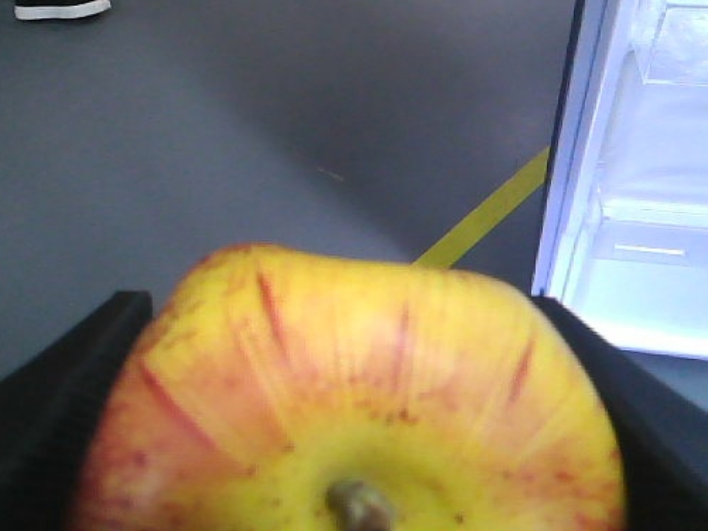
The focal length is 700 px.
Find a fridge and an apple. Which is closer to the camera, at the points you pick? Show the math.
Fridge: pixel (666, 247), depth ≈ 80.5 cm
Apple: pixel (304, 390), depth ≈ 8.0 cm
Depths: 8.0 < 80.5
Answer: apple
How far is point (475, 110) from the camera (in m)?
1.56
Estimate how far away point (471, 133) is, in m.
1.51
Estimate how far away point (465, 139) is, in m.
1.50
